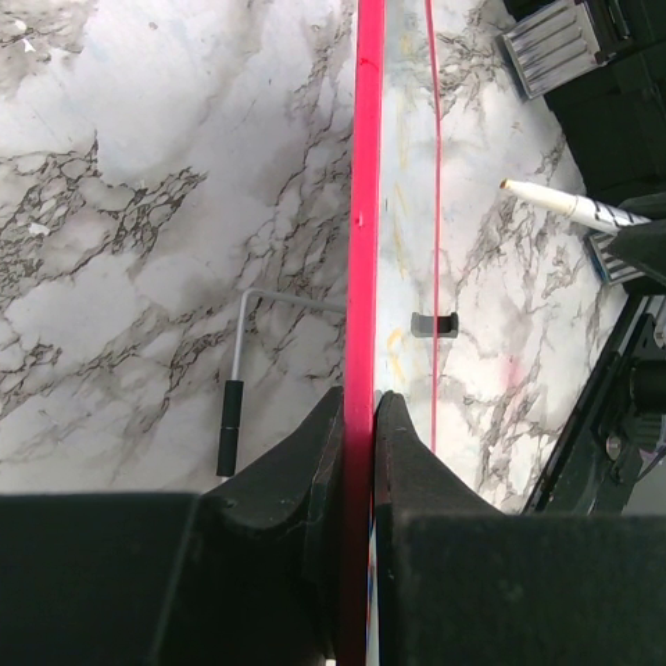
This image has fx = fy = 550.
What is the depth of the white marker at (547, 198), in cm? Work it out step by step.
True size: about 5.4 cm
Edges: (501, 183), (627, 225)
Size in the image = sqrt((627 - 501)^2 + (225 - 183)^2) = 133 px
Distance from the camera = focal length * true size / size in the image = 550 * 5.4 / 133 = 22.3 cm
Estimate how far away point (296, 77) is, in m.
0.350
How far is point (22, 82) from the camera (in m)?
0.249
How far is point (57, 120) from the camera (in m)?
0.258
